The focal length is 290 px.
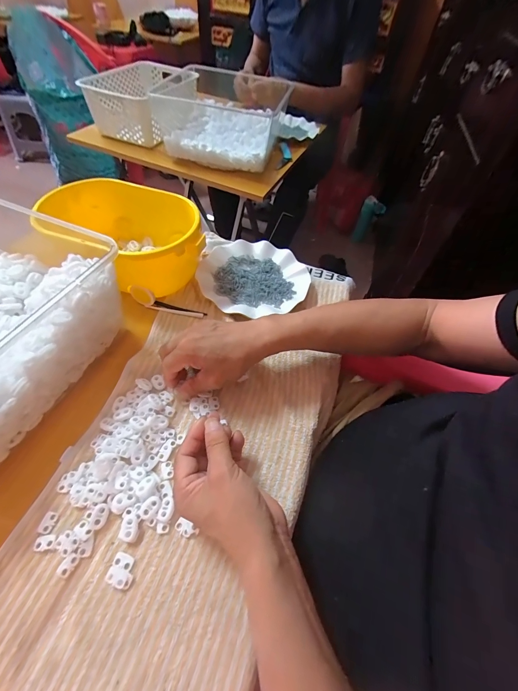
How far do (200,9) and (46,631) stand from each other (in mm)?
2043

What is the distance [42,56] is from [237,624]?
1709mm

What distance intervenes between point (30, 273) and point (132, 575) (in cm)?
37.7

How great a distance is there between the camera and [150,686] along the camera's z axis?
23.2 cm

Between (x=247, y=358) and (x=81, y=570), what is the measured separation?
0.254 meters

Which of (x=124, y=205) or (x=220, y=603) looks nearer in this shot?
(x=220, y=603)

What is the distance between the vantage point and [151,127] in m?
0.751

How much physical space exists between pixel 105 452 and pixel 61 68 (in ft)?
4.982

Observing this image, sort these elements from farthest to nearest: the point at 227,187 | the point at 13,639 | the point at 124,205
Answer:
1. the point at 227,187
2. the point at 124,205
3. the point at 13,639

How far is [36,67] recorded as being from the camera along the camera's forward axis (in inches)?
42.15

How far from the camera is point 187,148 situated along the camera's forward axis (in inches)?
28.71

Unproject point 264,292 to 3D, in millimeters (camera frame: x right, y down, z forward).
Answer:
(9, -90, 488)

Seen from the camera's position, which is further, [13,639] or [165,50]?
[165,50]

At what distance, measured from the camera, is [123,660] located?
240 millimetres

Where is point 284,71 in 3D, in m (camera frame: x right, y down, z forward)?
(0.102, -1.095, 1.160)

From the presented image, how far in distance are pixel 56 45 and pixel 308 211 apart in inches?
46.52

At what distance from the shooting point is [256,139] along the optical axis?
77.6 cm

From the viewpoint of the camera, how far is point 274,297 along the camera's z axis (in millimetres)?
479

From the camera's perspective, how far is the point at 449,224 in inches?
52.88

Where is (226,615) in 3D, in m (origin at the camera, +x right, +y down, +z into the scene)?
(-0.029, 0.241, 0.260)

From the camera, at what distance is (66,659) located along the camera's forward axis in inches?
9.34

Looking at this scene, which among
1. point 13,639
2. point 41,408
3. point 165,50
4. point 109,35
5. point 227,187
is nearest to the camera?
point 13,639

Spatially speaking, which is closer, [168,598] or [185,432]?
[168,598]
